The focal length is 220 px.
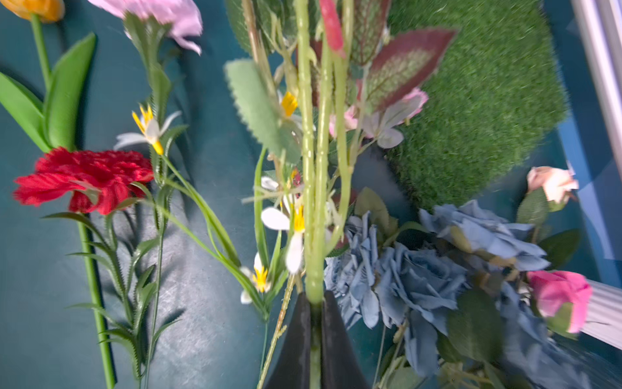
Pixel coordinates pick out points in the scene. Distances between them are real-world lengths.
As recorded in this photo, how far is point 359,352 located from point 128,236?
0.861ft

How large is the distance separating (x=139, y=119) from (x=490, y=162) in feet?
1.35

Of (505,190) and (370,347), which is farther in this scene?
(505,190)

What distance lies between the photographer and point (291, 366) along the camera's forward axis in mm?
65

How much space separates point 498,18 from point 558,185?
0.23 meters

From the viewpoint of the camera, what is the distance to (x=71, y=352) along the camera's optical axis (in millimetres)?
190

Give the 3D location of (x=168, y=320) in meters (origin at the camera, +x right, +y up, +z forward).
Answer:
(-0.133, -0.108, 0.208)

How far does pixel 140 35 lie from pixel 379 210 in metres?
0.26

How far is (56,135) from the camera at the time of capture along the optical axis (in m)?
0.17

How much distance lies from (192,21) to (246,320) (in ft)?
0.84

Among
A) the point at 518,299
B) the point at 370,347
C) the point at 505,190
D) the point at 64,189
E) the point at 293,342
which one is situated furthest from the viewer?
the point at 505,190

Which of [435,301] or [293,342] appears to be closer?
[293,342]

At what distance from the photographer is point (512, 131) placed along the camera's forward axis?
12.07 inches

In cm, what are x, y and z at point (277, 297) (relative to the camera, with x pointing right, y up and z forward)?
(-3.5, -9.9, 23.3)

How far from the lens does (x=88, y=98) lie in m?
0.19

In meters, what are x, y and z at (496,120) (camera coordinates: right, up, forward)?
(0.254, 0.095, 0.299)

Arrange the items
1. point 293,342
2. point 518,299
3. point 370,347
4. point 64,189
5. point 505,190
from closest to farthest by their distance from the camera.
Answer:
point 293,342
point 64,189
point 518,299
point 370,347
point 505,190

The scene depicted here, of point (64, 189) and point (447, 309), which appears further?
point (447, 309)

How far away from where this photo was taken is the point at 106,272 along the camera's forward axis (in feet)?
0.64

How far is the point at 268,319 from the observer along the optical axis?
0.761 ft

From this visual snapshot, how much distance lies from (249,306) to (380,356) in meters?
0.16

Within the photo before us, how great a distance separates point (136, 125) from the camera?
0.648 ft

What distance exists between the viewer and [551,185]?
0.30 meters
